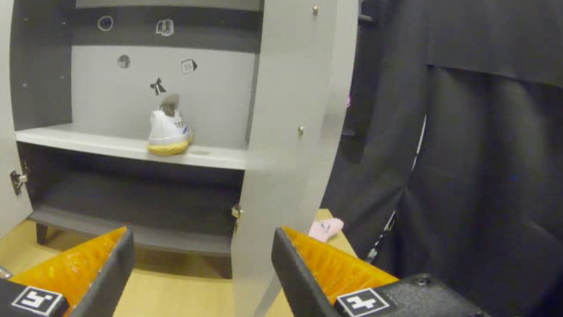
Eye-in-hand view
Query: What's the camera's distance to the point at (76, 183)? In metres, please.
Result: 0.565 metres
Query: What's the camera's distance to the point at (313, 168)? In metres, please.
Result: 0.174 metres
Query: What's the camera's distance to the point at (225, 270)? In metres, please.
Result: 0.592 metres
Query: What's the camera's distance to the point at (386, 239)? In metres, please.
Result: 1.254 metres
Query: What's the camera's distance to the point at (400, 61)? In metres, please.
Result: 0.943 metres
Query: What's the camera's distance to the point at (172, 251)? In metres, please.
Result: 0.474 metres
